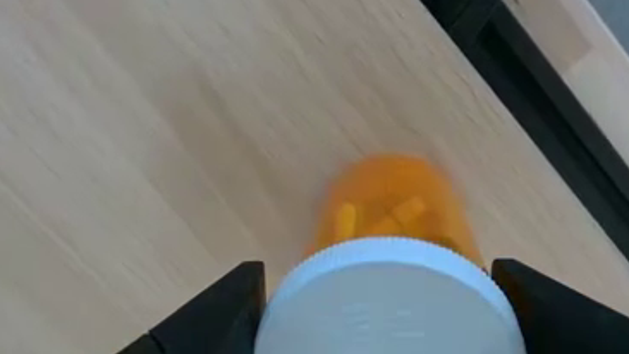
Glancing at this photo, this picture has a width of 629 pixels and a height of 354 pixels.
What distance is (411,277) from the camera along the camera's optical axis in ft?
0.268

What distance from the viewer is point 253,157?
0.497 ft

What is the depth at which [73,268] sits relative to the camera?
16.2 centimetres

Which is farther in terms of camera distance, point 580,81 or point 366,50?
point 580,81

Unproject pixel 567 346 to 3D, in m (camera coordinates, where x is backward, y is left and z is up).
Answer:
(-0.075, -0.035, -0.023)

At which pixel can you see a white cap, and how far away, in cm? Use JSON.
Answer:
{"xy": [392, 341], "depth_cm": 8.5}

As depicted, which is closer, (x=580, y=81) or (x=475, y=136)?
(x=475, y=136)

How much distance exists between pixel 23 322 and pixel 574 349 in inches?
6.10

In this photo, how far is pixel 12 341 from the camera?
16.9cm

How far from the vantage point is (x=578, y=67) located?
0.179m

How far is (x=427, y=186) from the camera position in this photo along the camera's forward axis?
14.8cm

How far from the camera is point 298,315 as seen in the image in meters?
0.086

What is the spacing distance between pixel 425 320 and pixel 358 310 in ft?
0.034

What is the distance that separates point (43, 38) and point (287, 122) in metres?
0.065

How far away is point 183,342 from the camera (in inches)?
2.90

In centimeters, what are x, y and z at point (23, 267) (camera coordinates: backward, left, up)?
(-16.3, 8.3, -2.6)

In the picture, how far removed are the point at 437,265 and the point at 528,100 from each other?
112 mm
